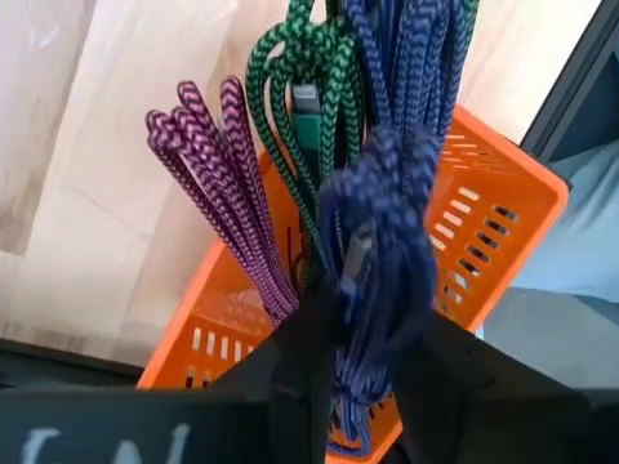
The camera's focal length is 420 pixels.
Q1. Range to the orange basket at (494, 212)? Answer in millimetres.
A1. 174 mm.

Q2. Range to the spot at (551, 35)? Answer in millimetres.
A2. 205 mm.

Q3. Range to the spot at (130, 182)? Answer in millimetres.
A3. 184 mm.

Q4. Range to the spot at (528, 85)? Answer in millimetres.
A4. 212 mm.

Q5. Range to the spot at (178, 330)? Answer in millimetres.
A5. 155 mm.

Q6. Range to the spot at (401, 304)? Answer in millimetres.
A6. 79 mm.

